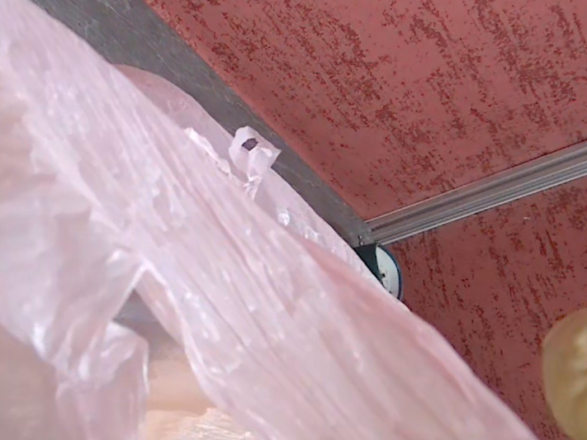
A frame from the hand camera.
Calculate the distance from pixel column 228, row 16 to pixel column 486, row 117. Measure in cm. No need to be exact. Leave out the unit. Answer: 40
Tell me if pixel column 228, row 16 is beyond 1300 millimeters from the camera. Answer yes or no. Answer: No.
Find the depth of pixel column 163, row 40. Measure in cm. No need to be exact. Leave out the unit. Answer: 60
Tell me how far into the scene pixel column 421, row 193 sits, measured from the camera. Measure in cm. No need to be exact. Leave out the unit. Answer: 102
